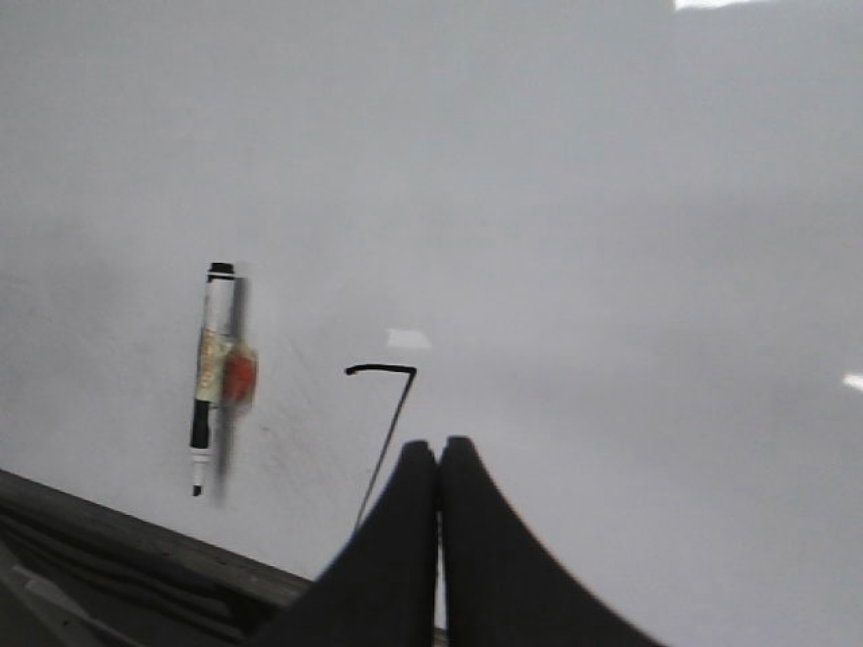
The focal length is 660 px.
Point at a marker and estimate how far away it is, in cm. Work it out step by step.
Location: (217, 343)
Opposite edges: (199, 495), (225, 262)
Size in the image = √((225 - 199)² + (495 - 262)²) = 234 px
Actual size ≈ 13.8 cm
Depth = focal length · actual size / size in the image = 660 · 13.8 / 234 = 38.9 cm
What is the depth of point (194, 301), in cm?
42.9
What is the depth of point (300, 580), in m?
0.381
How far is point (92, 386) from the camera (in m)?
0.477
